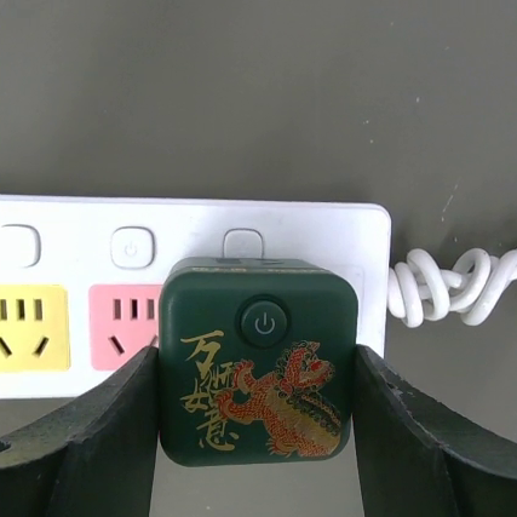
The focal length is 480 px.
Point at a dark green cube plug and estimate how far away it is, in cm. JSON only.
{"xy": [257, 332], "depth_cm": 12.7}
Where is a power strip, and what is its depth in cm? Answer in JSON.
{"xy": [21, 296], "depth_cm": 17.3}
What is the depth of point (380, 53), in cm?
20.5
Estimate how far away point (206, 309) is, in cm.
12.6
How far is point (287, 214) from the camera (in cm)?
18.5
